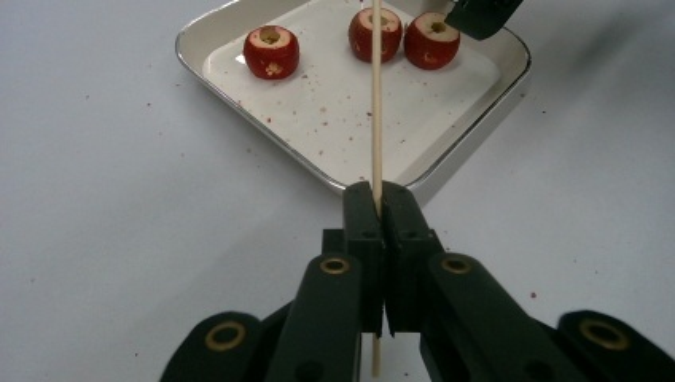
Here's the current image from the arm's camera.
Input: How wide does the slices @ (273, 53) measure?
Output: The true width of the slices @ (273, 53) is 1.1 inches.
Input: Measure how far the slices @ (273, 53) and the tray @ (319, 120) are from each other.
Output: The estimated distance from the tray @ (319, 120) to the slices @ (273, 53) is 1.6 inches.
